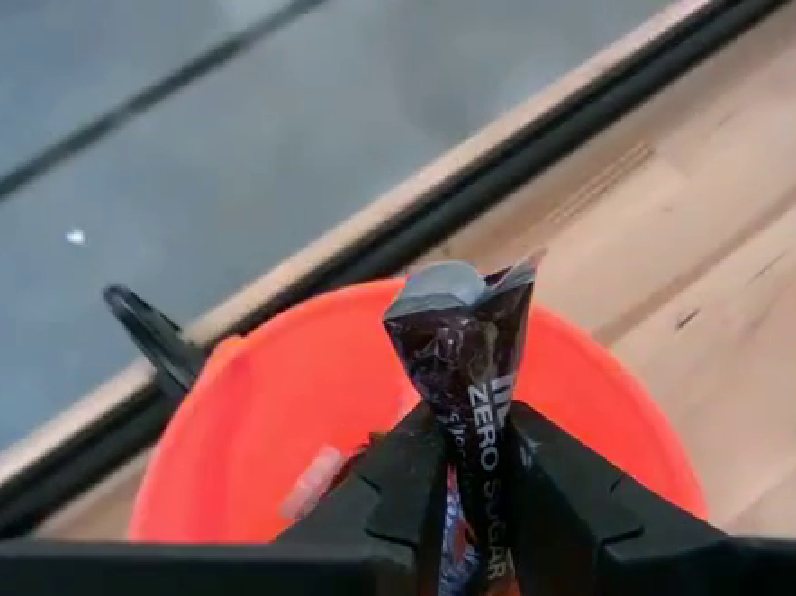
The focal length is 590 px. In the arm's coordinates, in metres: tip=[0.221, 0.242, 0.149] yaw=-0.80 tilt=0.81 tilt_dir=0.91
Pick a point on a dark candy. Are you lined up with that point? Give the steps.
Dark candy: pixel (463, 361)
Where the gripper would land, going straight down: (477, 430)
Error right in the image ≈ 0.000 m
Error up in the image ≈ 0.001 m
Image right, in the arm's axes = (cos(yaw), sin(yaw)) = (cos(-0.80), sin(-0.80)) = (0.697, -0.717)
Image up, in the arm's axes = (-sin(yaw), cos(yaw)) = (0.717, 0.697)
Move = error right × image right + error up × image up = 0.000 × (0.697, -0.717) + 0.001 × (0.717, 0.697) = (0.001, 0.001) m
Goal = tip + move = (0.221, 0.242) + (0.001, 0.001) = (0.222, 0.243) m
Length of the move = √(0.001² + 0.001²) = 0.001 m
Lined up (within 0.02 m)? 0.001 < 0.02, so yes
